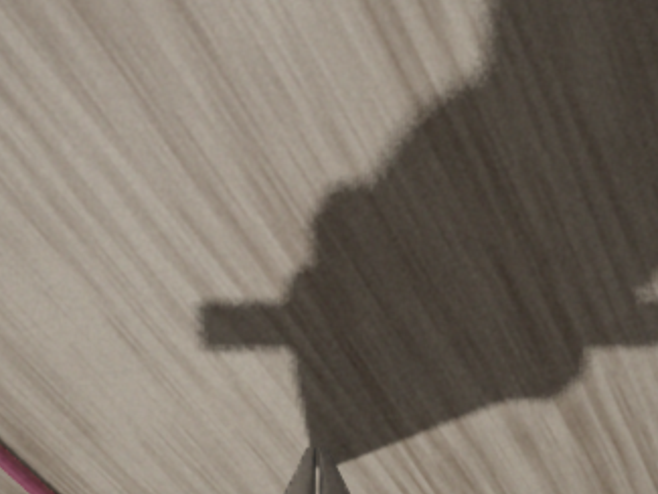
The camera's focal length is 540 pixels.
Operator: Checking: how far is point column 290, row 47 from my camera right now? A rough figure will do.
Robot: 0.10 m.
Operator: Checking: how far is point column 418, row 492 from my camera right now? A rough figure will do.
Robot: 0.16 m.
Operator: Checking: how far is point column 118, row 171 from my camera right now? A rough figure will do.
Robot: 0.11 m.
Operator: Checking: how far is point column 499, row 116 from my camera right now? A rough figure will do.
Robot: 0.11 m.
